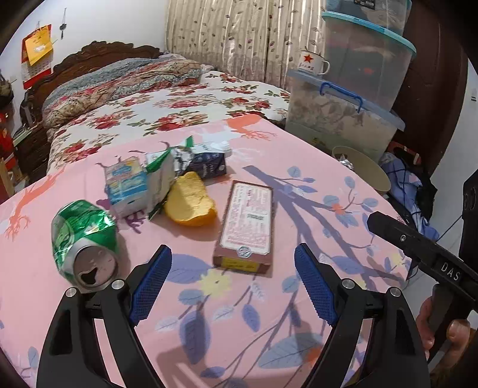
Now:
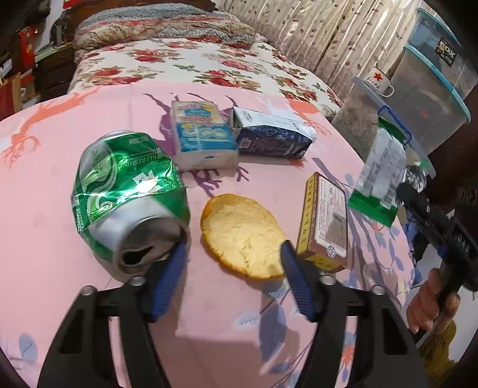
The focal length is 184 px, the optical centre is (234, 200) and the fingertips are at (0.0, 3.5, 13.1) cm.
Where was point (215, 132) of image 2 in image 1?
[134, 181]
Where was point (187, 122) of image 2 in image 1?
[114, 181]
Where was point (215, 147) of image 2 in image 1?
[133, 193]
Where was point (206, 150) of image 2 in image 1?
[127, 198]
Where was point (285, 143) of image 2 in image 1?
[194, 167]
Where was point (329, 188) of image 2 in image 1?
[248, 190]
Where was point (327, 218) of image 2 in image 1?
[240, 221]
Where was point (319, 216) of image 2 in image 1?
[229, 222]
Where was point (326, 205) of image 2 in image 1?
[240, 209]
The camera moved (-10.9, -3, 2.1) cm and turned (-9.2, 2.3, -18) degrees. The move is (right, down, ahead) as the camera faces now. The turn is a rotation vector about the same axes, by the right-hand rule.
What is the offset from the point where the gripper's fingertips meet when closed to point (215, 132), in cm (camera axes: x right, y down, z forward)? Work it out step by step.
In image 1: (134, 181)
Lens distortion: too large to triangulate
Depth ≈ 18.7 cm
Right of the camera ≈ -2.0 cm
Down from the camera ≈ -7.4 cm
From the fingertips = (right, down, depth) - fingertips = (-2.0, -7.4, 18.7) - (0.0, 3.5, 13.1) = (-2.0, -10.9, 5.6) cm
Is that point where the fingertips would close? no
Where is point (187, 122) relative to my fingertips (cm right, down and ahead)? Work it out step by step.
In image 1: (114, 181)
Lens distortion: too large to triangulate
Depth ≈ 17.9 cm
Right of the camera ≈ -5.0 cm
Down from the camera ≈ -8.3 cm
From the fingertips = (right, down, depth) - fingertips = (-5.0, -8.3, 17.9) - (0.0, 3.5, 13.1) = (-5.0, -11.8, 4.8) cm
Is that point where the fingertips would close? no
